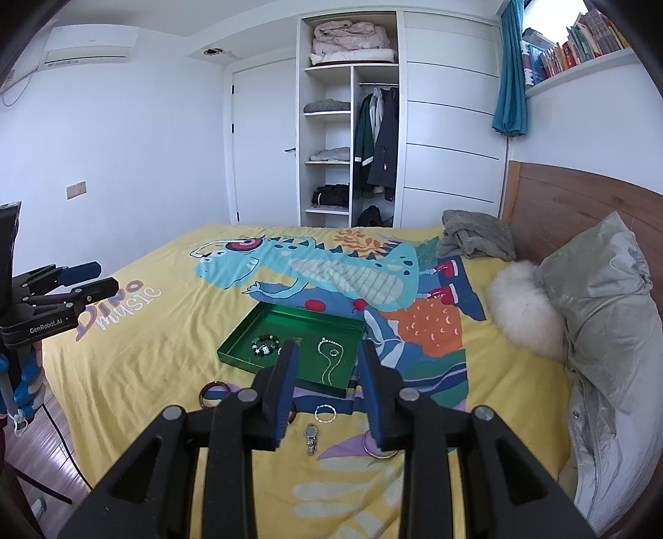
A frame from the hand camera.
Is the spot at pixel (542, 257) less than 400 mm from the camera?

No.

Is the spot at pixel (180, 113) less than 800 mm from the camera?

No.

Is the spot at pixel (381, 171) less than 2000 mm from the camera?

Yes.

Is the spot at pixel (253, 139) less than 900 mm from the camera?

No.

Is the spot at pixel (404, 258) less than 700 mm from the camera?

No.

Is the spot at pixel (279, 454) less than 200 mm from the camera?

No.

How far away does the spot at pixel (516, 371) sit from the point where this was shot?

It's about 336 mm away.

